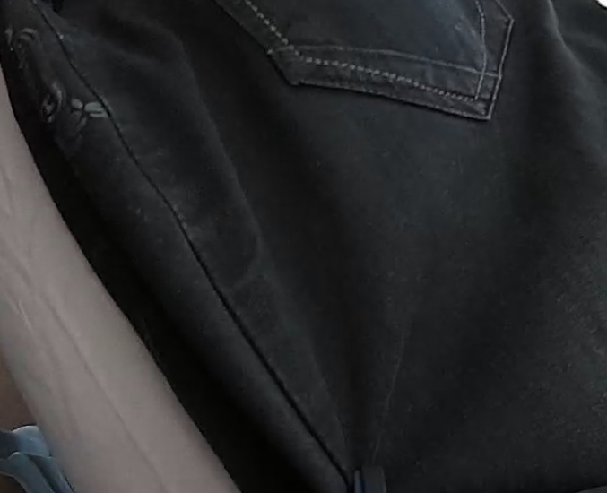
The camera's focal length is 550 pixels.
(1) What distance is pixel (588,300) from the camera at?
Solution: 14.4cm
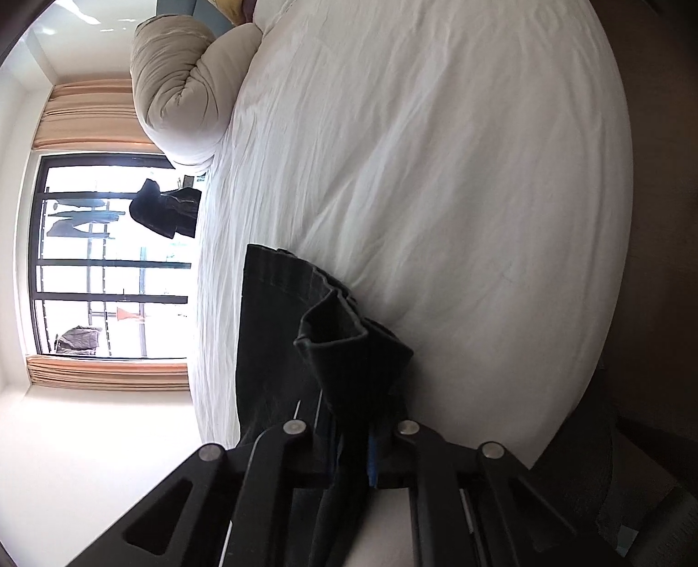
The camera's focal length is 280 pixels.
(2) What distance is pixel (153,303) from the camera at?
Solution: 262.2cm
